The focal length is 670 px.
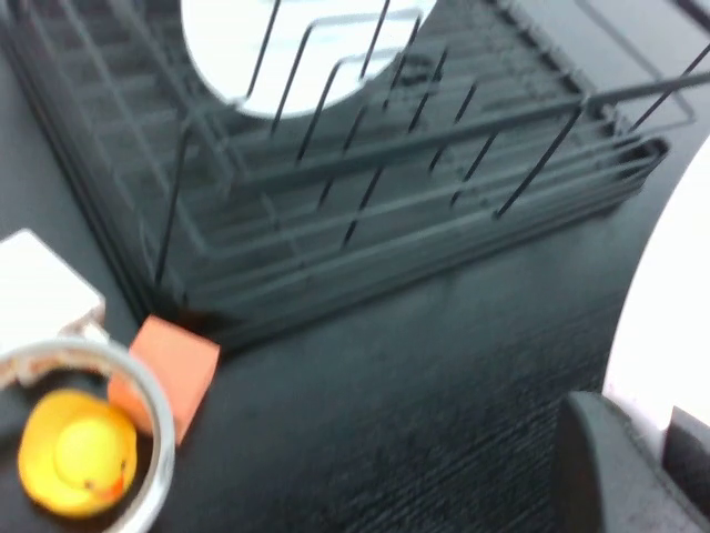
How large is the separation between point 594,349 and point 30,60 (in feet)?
1.309

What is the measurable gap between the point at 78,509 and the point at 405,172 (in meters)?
0.304

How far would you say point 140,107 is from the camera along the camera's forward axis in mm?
436

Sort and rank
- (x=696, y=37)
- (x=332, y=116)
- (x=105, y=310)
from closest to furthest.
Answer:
(x=105, y=310) → (x=332, y=116) → (x=696, y=37)

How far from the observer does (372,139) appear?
19.29 inches

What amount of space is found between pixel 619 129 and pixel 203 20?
38.9 centimetres

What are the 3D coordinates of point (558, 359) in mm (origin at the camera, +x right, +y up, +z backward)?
(131, -53, -425)

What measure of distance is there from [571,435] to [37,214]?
1.138ft

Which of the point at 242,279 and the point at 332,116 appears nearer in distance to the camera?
the point at 242,279

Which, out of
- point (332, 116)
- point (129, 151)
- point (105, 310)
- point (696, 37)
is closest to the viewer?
point (105, 310)

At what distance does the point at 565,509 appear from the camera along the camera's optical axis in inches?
4.18

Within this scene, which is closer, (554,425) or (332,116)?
(554,425)

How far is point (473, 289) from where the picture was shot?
440 millimetres

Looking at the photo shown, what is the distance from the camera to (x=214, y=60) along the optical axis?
375mm

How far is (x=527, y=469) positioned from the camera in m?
0.371

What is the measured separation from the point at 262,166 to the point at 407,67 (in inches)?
7.40

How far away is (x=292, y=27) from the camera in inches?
15.51

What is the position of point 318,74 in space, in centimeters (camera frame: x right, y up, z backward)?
(-2.0, 12.6, -42.1)

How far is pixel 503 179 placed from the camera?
50.8 cm

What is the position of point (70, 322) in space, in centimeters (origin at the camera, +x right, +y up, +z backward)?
(-13.5, -2.3, -32.4)

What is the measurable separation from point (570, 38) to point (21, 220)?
0.555 meters

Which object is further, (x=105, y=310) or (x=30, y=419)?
(x=105, y=310)

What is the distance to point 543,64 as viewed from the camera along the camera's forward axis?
63.0cm
